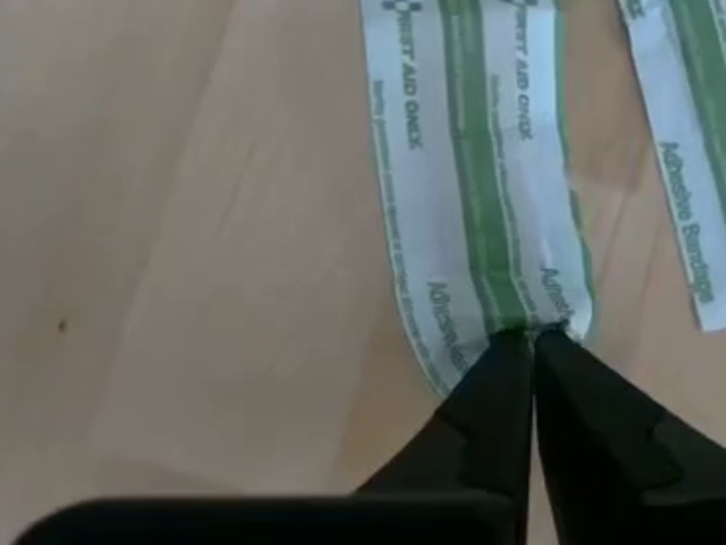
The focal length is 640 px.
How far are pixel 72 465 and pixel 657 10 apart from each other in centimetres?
11.0

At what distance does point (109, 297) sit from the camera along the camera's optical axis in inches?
3.99

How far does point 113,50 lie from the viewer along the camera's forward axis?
10.1 cm

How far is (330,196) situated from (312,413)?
32 mm

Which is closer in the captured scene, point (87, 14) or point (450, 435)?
point (450, 435)

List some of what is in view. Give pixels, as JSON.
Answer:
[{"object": "green-white strip", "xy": [476, 166]}]

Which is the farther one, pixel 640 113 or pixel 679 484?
pixel 640 113

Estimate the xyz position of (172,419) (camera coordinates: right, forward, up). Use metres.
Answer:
(-0.027, 0.100, -0.021)

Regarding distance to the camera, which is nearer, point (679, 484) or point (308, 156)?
point (679, 484)

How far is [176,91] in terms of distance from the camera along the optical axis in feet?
0.327

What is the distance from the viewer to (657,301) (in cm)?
8.8

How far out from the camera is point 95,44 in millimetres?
102

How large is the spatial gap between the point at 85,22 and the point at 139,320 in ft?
0.150

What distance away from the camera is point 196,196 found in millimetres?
99

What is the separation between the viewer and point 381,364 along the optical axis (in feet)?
0.315

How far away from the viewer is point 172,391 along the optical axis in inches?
3.93

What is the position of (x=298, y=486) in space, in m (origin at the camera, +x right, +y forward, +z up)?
(-0.009, 0.097, -0.031)
